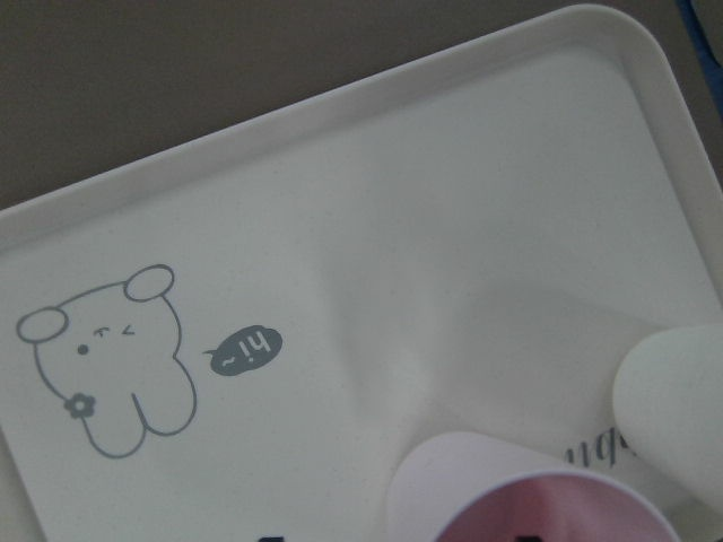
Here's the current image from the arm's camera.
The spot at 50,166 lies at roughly 200 millimetres from the camera.
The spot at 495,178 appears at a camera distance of 218 millimetres.
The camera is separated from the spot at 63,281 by 196 millimetres.
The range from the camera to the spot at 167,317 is 200 millimetres.
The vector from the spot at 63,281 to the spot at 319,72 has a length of 128 millimetres.
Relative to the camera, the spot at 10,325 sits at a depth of 193 millimetres.
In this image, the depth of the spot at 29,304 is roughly 194 millimetres.
